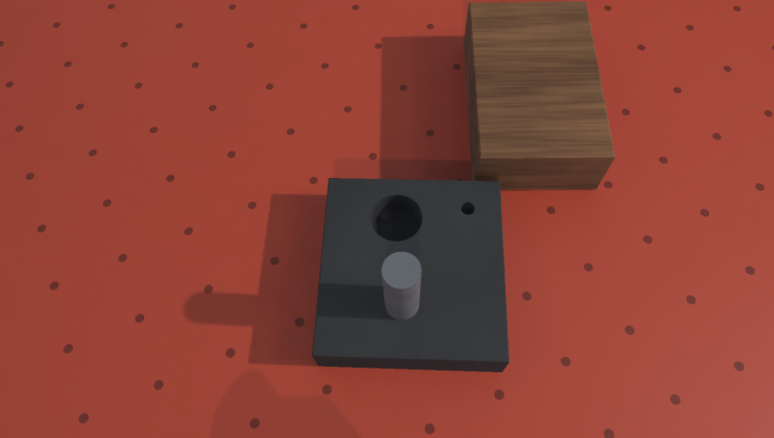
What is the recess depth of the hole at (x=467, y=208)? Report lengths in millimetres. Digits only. 6
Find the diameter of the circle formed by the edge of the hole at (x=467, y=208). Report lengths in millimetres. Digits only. 7
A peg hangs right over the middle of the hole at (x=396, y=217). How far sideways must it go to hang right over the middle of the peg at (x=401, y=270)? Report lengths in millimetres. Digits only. 44
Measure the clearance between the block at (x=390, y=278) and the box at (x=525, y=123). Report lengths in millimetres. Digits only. 6
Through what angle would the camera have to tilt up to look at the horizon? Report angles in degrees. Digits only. 64
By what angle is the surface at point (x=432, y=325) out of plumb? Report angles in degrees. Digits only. 90
